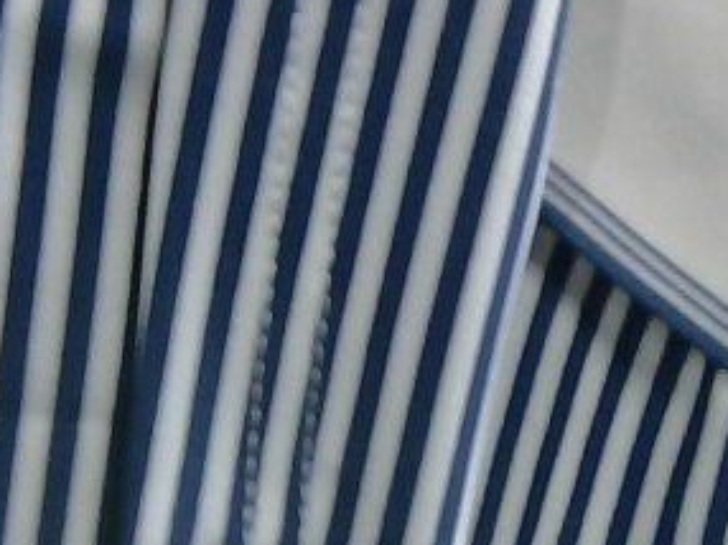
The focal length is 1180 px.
Operator: Tell me the distance from the camera to point 647,194.
Robot: 5.4 in.
Operator: need distance point 556,118 to point 647,194
Robot: 0.6 in.
Operator: From the camera, how far is point 52,133?
Robot: 5.0 in.
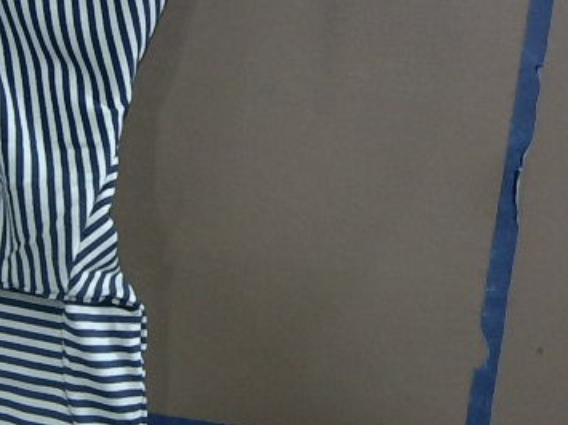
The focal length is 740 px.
Operator: Tell me the distance from the camera to point 332,111.
Robot: 12.5 in.
Operator: need distance point 332,111 to point 543,304
Robot: 4.8 in.
Operator: From the camera, how far is point 127,256?
Robot: 12.8 in.
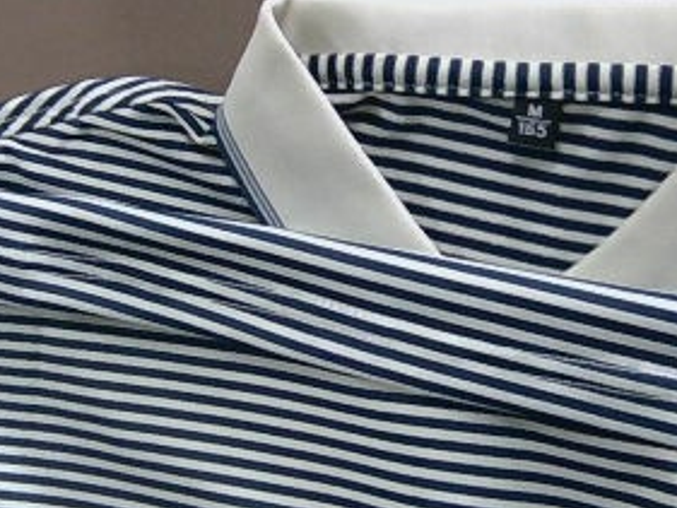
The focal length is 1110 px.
Operator: Tell me the distance from the camera to point 107,174.
Robot: 13.2 in.
Operator: need distance point 567,150 to point 461,150
Robot: 1.1 in.
Operator: From the camera, how far is point 475,34?
Robot: 12.0 in.
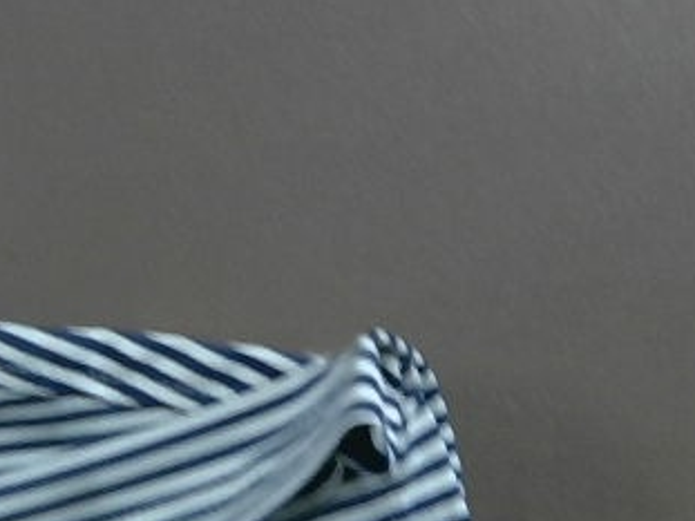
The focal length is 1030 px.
Operator: Tell me the distance from the camera to point 56,43.
Robot: 10.0 in.
Operator: need distance point 222,200 to point 56,43
Robot: 2.3 in.
Operator: From the camera, how far is point 7,385?
Robot: 9.4 in.
